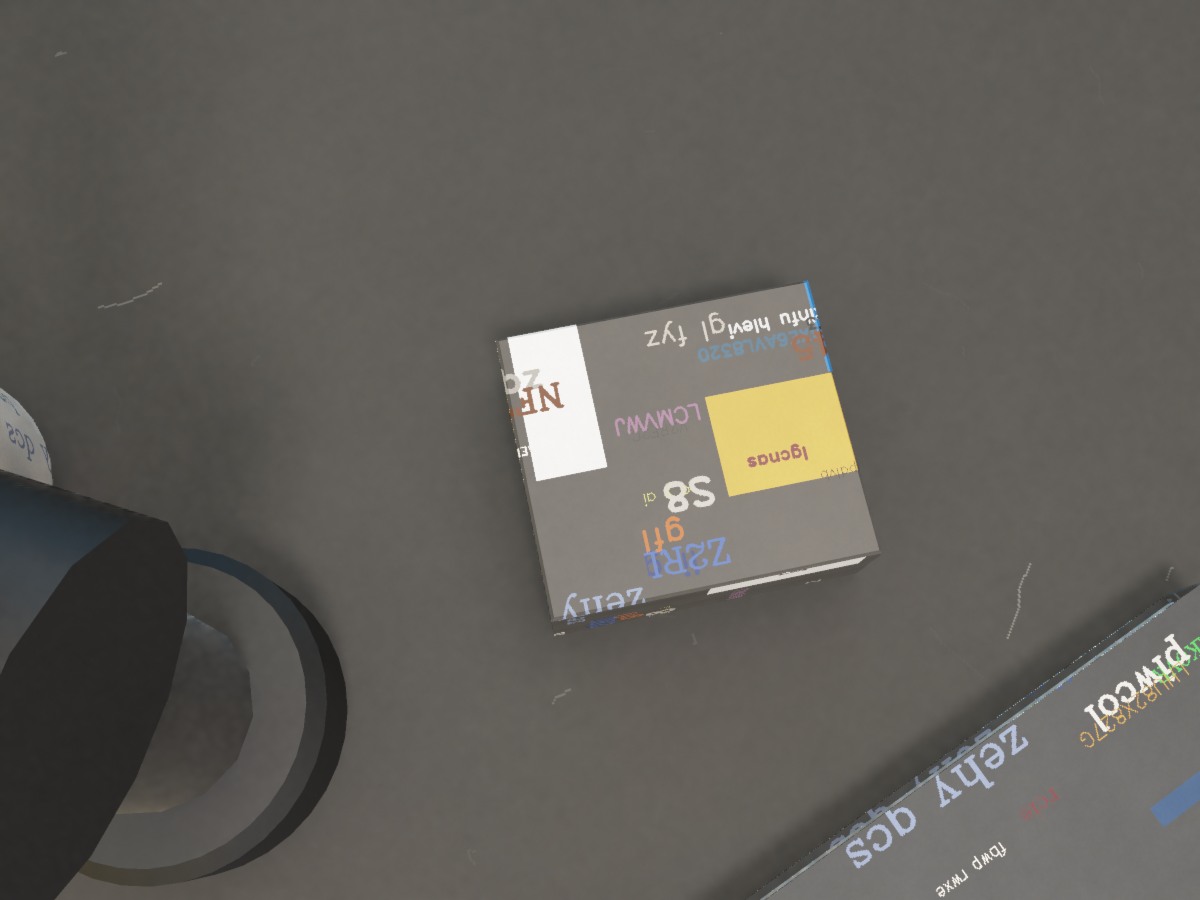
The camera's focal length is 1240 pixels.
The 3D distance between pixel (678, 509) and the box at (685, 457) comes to 0.5 in.
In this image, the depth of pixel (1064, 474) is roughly 13.5 in.
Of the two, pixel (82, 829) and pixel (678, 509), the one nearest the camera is pixel (82, 829).
